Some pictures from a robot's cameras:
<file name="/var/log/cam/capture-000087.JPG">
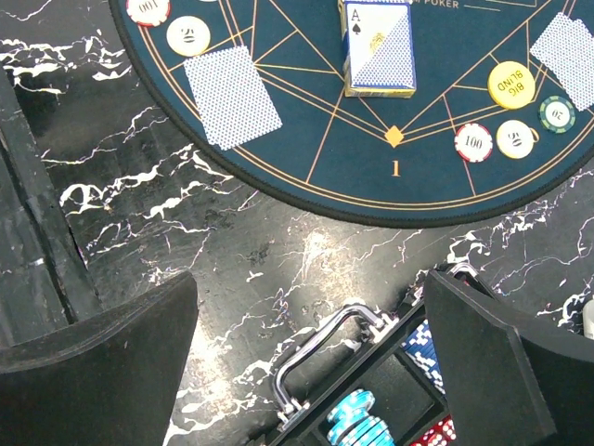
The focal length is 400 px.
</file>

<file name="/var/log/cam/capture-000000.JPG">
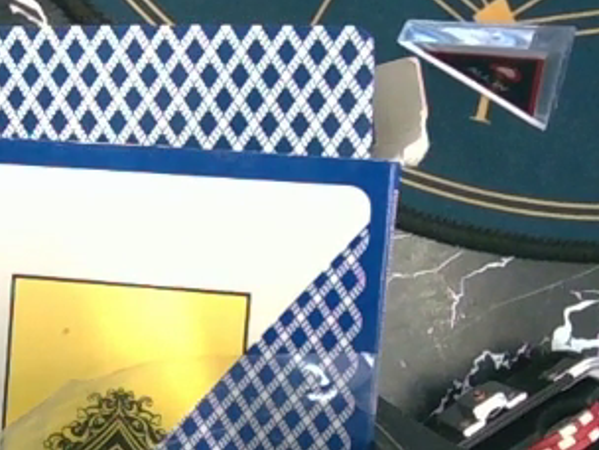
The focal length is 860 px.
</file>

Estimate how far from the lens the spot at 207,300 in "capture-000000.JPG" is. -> 108 millimeters
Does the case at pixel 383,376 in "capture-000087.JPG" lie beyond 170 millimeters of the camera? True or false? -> true
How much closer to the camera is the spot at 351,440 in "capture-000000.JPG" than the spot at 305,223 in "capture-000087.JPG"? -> 275 millimeters
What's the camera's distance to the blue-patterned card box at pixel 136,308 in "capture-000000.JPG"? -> 108 millimeters
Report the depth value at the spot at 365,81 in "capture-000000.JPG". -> 113 millimeters
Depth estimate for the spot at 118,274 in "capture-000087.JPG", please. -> 367 millimeters
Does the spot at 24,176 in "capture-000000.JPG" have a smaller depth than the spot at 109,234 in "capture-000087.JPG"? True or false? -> true
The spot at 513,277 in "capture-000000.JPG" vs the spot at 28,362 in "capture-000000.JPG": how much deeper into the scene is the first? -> 269 millimeters
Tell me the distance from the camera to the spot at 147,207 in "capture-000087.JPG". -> 376 millimeters
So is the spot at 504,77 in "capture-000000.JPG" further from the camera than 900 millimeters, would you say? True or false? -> false
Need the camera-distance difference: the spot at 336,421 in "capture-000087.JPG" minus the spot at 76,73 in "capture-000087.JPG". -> -58 millimeters
